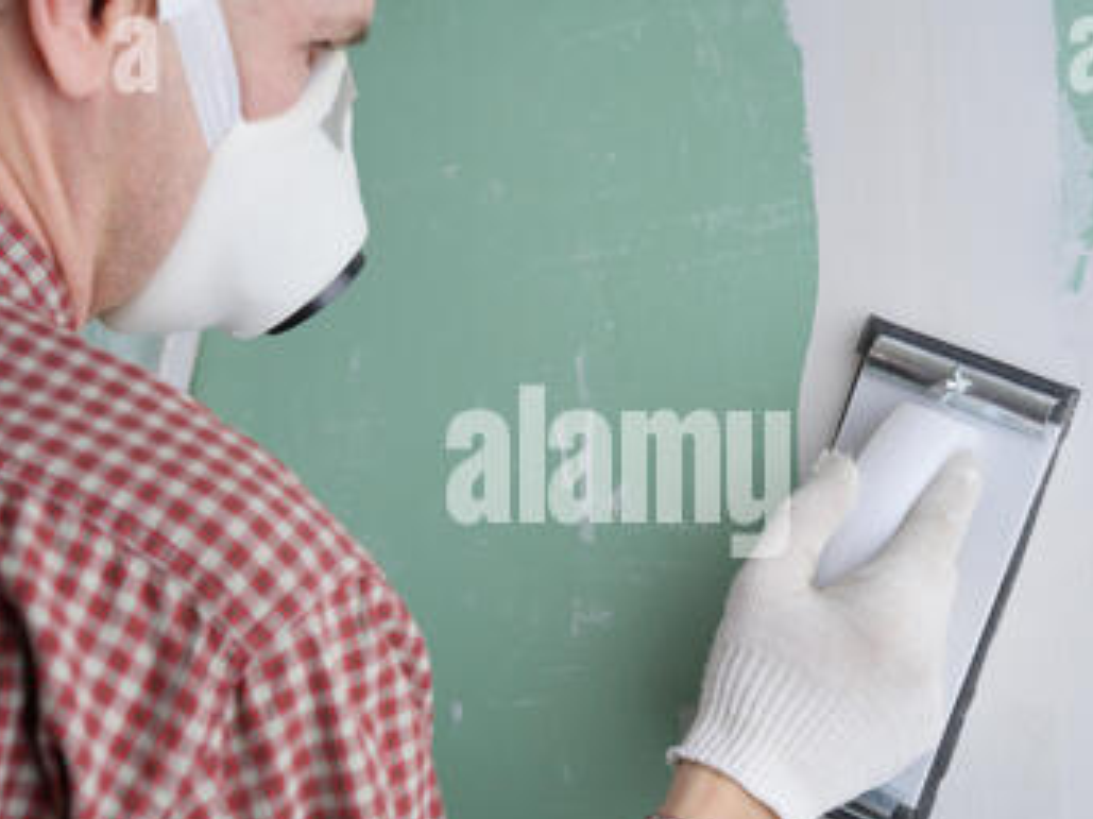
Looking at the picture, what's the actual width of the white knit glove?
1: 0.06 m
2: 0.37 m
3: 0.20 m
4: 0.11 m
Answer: 4
